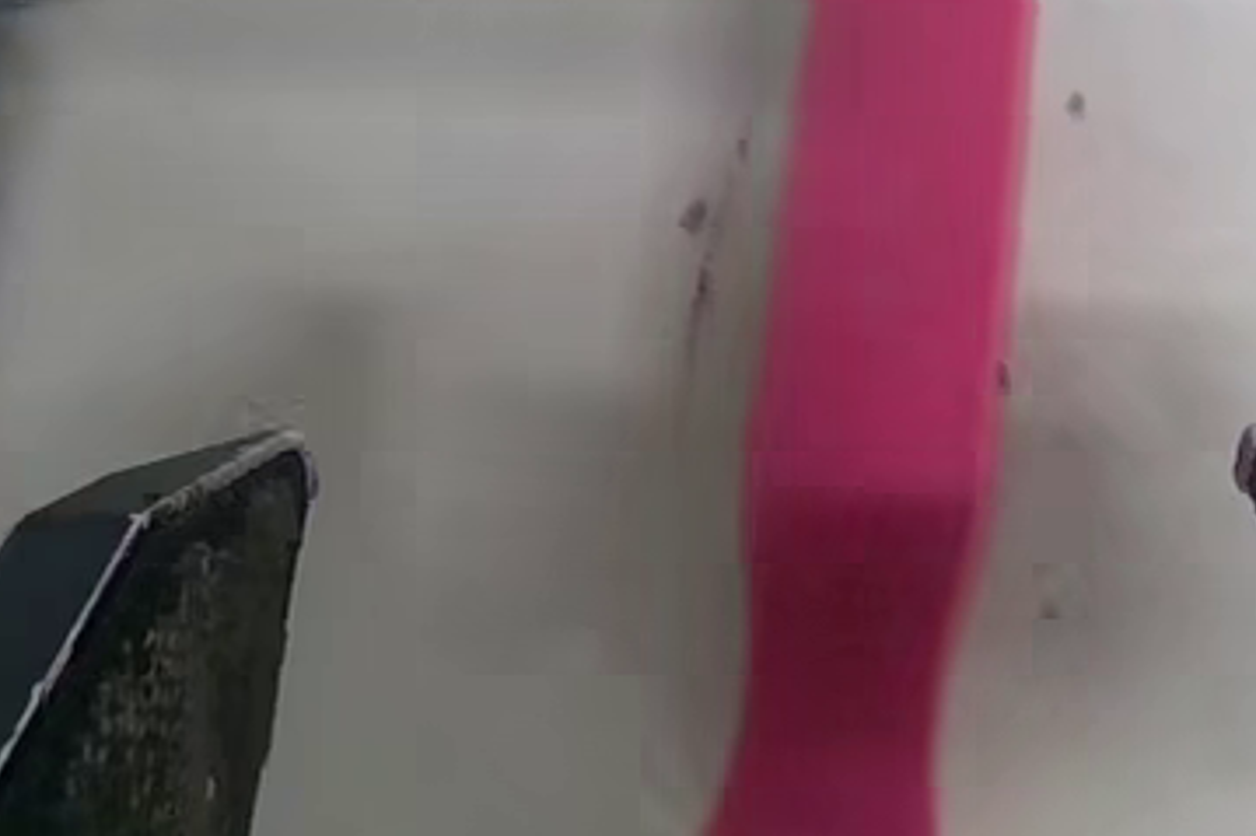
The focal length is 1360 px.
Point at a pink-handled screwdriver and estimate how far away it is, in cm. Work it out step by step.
Position in the image: (876, 404)
Edge pixels: (747, 547), (974, 570)
Span in pixels = √((974 − 747)² + (570 − 547)²) = 228 px
Real span ≈ 1.8 cm
Distance = focal length × real span / span in pixels = 1360 × 1.8 / 228 = 10.7 cm
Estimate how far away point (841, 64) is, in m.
0.124
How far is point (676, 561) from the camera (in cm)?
11.6
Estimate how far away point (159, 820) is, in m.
0.071
